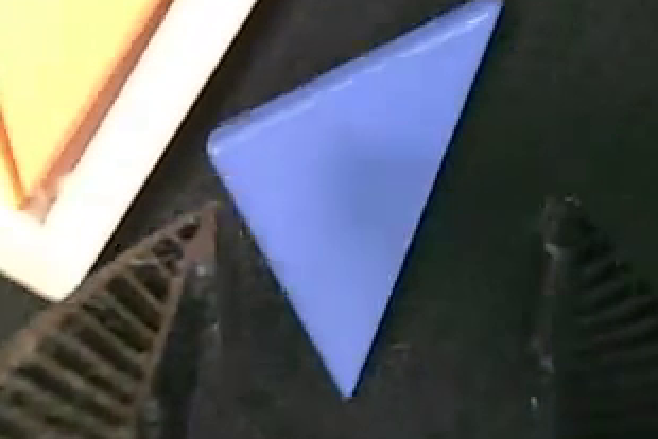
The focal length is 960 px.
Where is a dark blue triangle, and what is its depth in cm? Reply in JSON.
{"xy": [330, 166], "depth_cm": 14.6}
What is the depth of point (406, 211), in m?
0.150
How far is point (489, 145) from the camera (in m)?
0.154
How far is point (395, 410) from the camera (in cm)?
16.7
